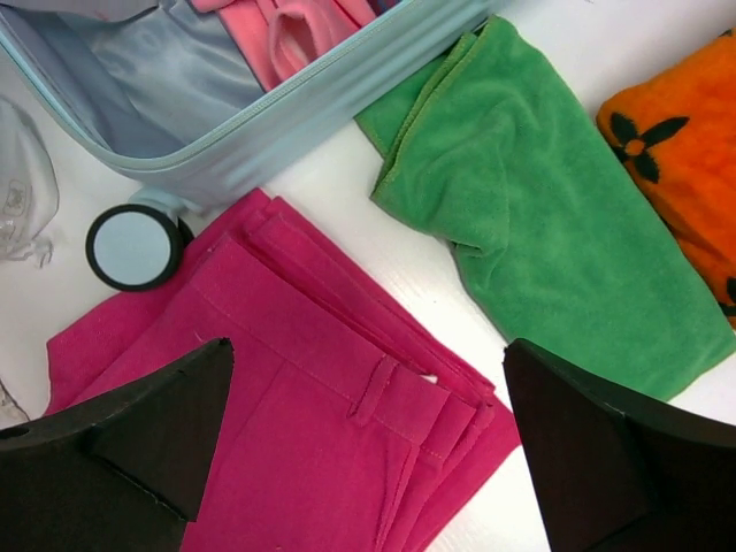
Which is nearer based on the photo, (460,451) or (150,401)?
(150,401)

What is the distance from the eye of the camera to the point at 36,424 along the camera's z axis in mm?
80

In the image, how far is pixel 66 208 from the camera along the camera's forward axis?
1.057 feet

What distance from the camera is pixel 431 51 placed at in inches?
12.09

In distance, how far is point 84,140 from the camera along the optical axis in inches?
8.18

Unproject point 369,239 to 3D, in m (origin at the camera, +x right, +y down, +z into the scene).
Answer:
(-0.005, -0.030, 0.328)

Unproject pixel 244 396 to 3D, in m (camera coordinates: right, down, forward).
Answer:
(-0.085, 0.074, 0.291)

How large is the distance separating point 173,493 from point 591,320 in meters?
0.29

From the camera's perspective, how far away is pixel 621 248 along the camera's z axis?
314mm

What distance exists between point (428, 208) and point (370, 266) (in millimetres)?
57

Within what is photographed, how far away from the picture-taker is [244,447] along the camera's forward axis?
29.1 cm

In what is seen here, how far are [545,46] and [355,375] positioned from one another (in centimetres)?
28.6

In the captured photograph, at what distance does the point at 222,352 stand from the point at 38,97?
17.4 centimetres

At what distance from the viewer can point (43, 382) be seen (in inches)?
12.25

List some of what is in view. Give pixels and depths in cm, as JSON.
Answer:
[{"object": "magenta trousers", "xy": [265, 437], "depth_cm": 29.1}]

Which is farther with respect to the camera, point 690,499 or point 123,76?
point 123,76

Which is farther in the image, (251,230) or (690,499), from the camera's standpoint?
(251,230)

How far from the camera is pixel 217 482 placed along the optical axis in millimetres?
288
